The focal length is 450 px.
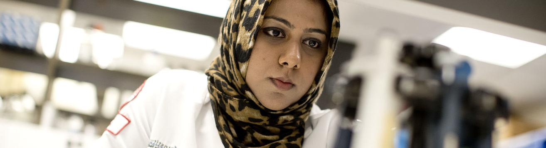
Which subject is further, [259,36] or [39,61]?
[39,61]

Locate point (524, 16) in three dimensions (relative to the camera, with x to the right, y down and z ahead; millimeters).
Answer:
(1506, -342, 2705)

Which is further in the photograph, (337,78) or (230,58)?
(337,78)

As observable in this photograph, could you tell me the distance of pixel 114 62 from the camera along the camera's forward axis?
3375 mm

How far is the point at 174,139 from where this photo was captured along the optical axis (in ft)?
4.07

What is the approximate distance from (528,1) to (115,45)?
9.31 feet

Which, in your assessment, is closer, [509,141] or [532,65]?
[509,141]

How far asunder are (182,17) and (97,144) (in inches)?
82.0

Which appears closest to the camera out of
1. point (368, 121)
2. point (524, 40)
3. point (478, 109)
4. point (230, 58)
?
point (368, 121)

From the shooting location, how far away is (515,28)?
8.86 feet

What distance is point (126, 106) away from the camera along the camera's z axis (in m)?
1.24

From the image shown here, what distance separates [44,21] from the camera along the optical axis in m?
3.19

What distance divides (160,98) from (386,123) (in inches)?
24.6

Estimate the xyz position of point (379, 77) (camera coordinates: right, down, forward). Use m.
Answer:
(0.25, 0.01, 1.05)

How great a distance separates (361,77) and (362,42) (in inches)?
55.1

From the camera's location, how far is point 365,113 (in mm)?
1016

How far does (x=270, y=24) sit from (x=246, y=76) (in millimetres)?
145

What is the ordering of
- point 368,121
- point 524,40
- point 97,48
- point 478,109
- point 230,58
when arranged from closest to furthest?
point 368,121
point 230,58
point 478,109
point 524,40
point 97,48

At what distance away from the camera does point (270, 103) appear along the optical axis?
3.58ft

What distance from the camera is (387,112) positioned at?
3.39ft

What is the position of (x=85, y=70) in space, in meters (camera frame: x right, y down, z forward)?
(-1.34, -0.03, 3.23)

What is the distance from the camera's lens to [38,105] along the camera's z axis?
328 centimetres

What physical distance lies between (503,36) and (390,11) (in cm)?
88
